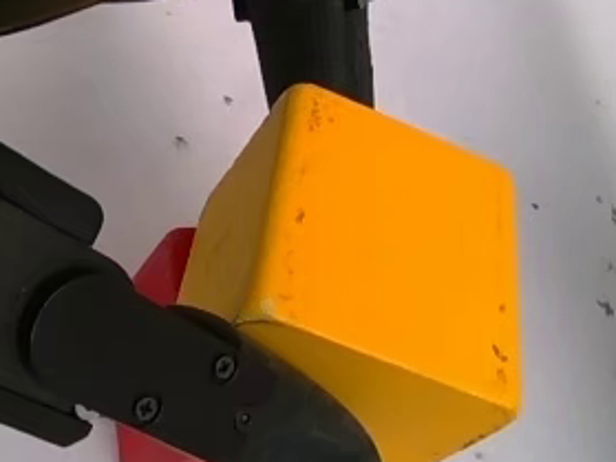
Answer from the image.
(1) Does the surface at [599, 443] lie farther from the camera than the surface at [542, 38]?
Solution: No
(2) Does the camera see the surface at [601, 173] at a greater distance than the surface at [131, 98]?
Solution: Yes
(3) is the camera less than 10 cm away from the surface at [612, 354]
Solution: No
(4) What's the as-the-crow-flies distance from the surface at [568, 328] to the surface at [601, 173]? Tell me briefly.
Solution: Around 6.2 cm.
(5) Depth of the surface at [577, 319] from the viewer? Tell me briefly.
Solution: 28.1 cm from the camera.
(6) How far away does the surface at [568, 328] sit from the point where this was shot? Tell me briefly.
Solution: Close to 27.8 cm.
